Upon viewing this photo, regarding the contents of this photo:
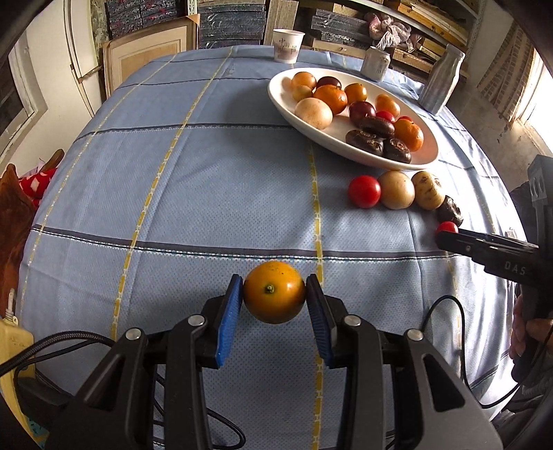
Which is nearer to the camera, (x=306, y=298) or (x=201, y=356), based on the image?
(x=201, y=356)

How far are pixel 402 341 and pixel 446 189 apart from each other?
10.79 inches

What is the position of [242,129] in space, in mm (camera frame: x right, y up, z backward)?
(-37, 118, -233)

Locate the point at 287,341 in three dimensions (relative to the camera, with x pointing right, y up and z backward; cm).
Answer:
(1.0, -7.8, -13.2)

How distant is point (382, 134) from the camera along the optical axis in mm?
206

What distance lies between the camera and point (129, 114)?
23.9cm

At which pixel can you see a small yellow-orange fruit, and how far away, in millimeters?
(274,291), 105 millimeters

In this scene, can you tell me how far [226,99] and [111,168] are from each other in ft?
0.61

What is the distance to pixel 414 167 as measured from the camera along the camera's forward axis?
178mm

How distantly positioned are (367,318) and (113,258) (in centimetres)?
21.6

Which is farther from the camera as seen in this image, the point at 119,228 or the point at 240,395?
the point at 119,228

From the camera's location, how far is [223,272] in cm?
15.2

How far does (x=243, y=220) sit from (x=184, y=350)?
0.408 feet

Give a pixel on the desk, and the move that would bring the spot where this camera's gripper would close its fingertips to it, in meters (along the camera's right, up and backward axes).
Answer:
[194,193], offset (-0.072, 0.066, -0.052)

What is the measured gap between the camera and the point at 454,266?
169mm

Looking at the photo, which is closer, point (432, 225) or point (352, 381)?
point (352, 381)

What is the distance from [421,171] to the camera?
18.6cm

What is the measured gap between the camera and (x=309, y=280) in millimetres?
115

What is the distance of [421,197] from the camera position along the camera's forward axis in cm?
18.4
